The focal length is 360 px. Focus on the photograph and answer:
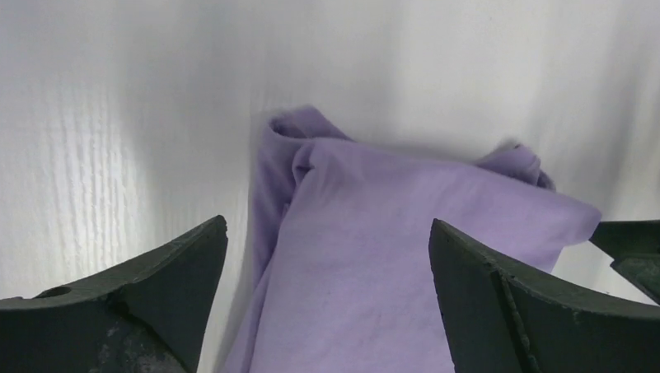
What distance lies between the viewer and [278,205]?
0.21 metres

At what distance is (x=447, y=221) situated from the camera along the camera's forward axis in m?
0.25

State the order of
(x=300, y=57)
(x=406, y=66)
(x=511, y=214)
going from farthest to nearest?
(x=511, y=214) → (x=406, y=66) → (x=300, y=57)

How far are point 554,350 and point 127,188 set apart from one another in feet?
0.61

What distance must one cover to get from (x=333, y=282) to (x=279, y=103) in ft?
0.41

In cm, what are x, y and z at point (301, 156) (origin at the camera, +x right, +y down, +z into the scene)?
(-1.6, -1.7, 19.9)

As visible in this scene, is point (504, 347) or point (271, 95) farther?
point (271, 95)

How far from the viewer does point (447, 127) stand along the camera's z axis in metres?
0.25

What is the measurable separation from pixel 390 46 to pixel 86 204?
18.7 cm

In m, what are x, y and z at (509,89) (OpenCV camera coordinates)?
(0.133, -0.072, 0.261)

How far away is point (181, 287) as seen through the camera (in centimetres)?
10.3

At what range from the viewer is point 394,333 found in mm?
278

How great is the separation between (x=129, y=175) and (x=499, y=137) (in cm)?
25.0

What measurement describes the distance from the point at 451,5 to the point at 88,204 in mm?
237

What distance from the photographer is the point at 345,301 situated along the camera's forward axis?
9.85 inches

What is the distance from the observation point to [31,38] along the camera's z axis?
0.489 feet

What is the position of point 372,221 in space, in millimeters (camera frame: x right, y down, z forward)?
(29, 24, 240)

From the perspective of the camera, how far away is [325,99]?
20.7 centimetres

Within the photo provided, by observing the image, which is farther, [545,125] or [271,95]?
[545,125]

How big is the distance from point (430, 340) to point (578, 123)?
225 millimetres

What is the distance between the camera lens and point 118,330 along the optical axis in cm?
7.2

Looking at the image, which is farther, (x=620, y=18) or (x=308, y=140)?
(x=620, y=18)

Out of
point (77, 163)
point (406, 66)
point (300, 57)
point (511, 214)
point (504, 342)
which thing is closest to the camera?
point (504, 342)
